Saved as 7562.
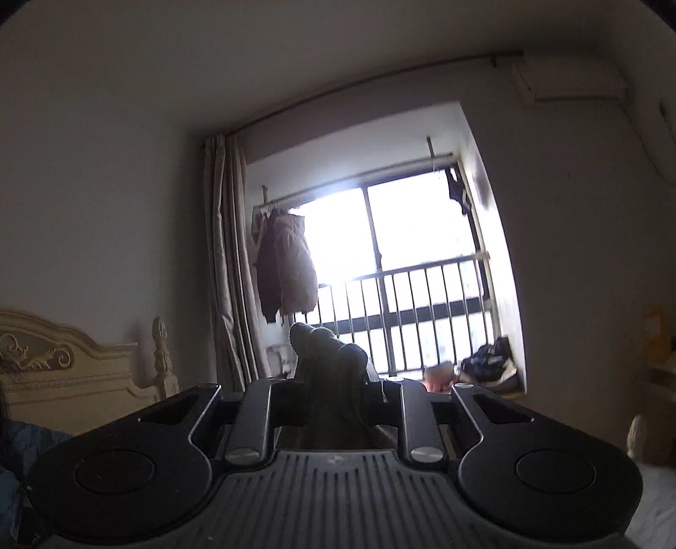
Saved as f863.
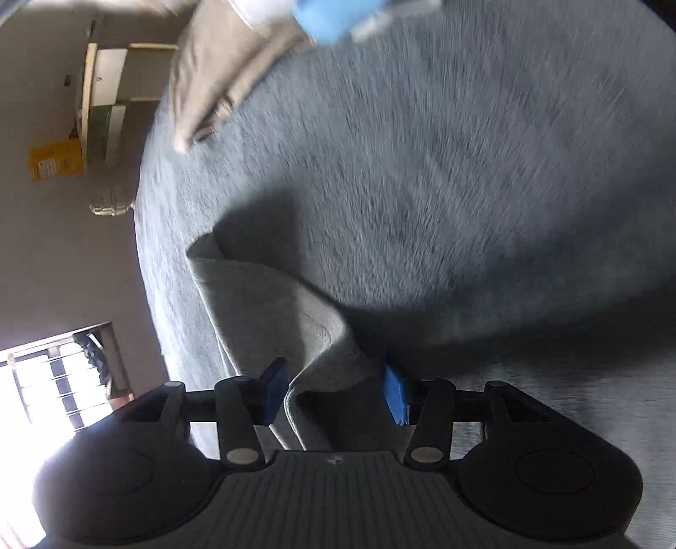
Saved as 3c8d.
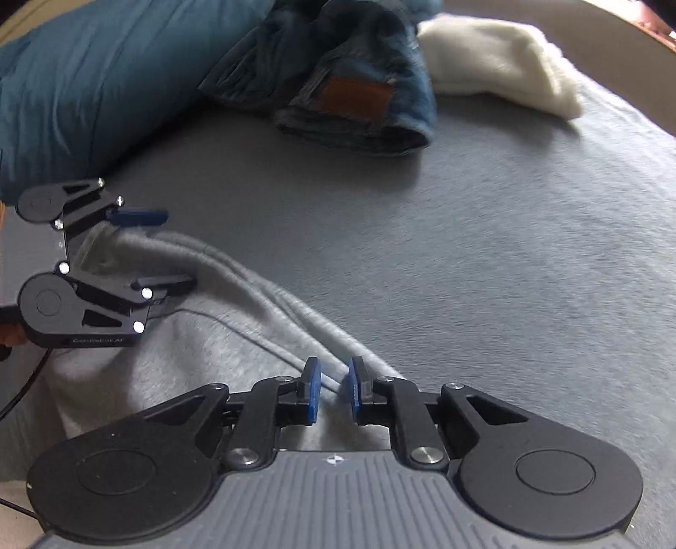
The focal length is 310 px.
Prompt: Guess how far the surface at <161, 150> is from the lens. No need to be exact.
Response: 0.4 m

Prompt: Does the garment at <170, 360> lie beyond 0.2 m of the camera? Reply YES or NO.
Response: NO

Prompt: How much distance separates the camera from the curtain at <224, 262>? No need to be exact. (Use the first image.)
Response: 1.9 m

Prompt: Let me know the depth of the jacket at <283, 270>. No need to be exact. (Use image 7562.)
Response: 2.2 m

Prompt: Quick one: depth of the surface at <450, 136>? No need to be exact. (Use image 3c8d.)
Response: 0.3 m

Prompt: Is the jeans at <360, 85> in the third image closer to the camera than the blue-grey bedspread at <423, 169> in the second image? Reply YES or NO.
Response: NO

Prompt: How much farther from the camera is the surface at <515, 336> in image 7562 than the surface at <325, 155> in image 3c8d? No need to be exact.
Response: 1.3 m

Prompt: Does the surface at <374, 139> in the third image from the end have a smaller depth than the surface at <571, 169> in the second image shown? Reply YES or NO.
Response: NO

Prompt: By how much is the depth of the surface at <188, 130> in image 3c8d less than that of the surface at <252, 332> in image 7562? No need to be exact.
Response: 1.5 m

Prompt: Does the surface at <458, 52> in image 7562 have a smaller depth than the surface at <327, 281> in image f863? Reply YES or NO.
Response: NO

